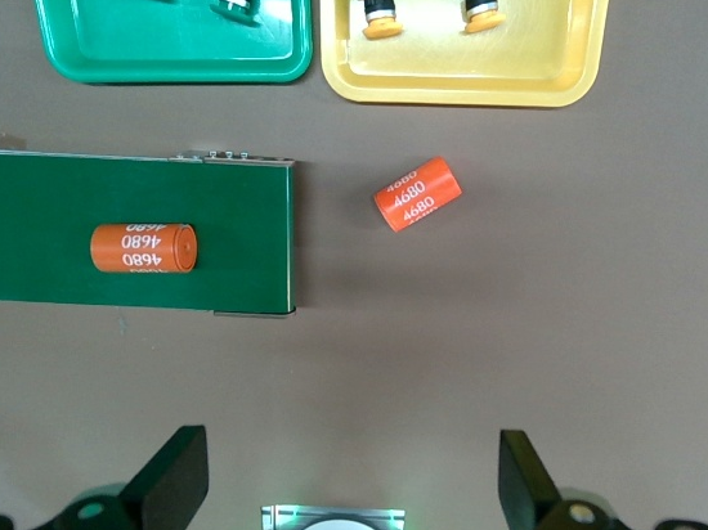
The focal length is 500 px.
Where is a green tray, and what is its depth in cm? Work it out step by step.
Location: (92, 39)
Edges: (37, 16), (310, 16)
Size in the image = 310 − 37 = 273 px
True size ≈ 25.2 cm
Distance from the camera = focal length × true size / size in the image = 500 × 25.2 / 273 = 46.2 cm
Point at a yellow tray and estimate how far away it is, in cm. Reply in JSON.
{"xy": [541, 28], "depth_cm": 48.7}
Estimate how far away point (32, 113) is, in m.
0.510
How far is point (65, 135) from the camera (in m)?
0.517
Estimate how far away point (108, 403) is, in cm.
62.5
